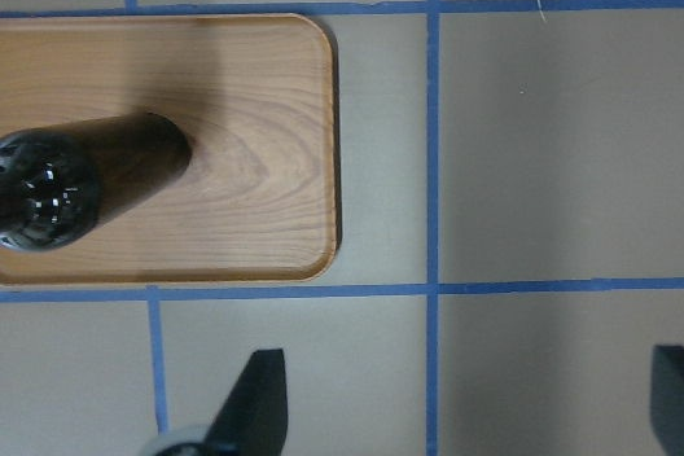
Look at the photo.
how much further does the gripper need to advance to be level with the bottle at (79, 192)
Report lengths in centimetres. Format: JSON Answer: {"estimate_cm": 18.5}
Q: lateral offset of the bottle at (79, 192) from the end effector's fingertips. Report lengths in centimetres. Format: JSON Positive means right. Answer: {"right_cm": -20.8}
